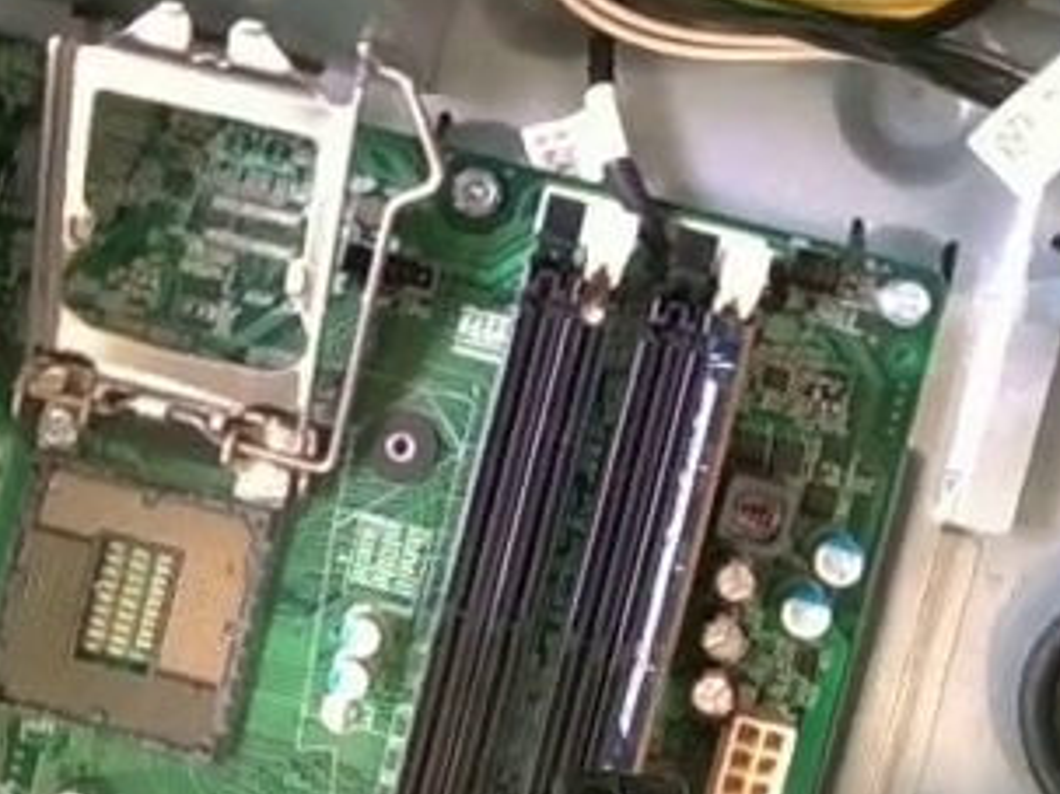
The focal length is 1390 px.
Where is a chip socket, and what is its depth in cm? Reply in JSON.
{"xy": [131, 592], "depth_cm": 22.8}
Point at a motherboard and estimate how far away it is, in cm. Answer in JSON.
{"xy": [71, 512], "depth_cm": 22.6}
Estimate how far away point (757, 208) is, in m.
0.235
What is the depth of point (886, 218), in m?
0.235
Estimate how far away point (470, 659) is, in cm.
22.2
